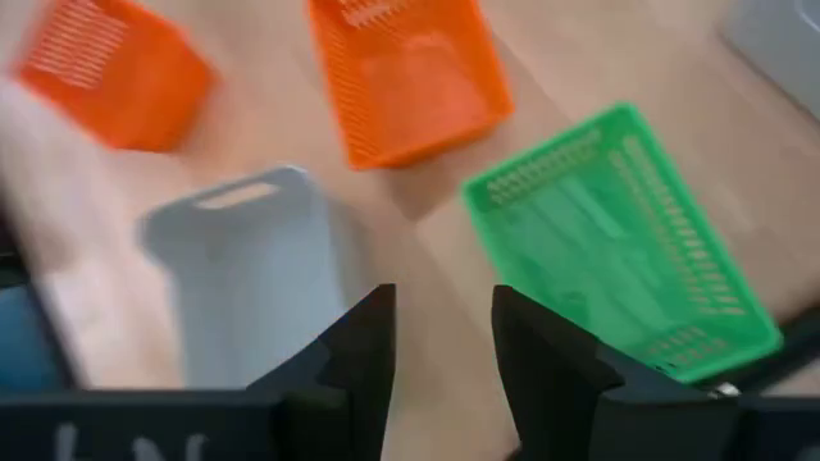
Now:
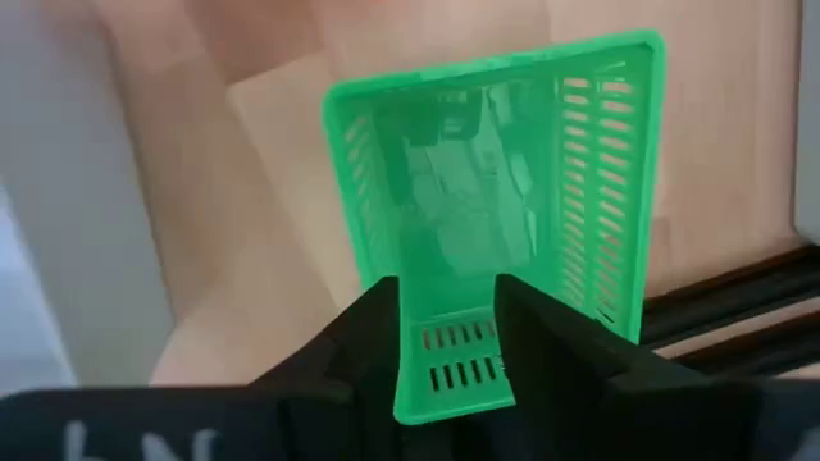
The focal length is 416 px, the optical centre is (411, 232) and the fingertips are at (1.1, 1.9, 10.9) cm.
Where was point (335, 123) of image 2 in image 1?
[476, 209]
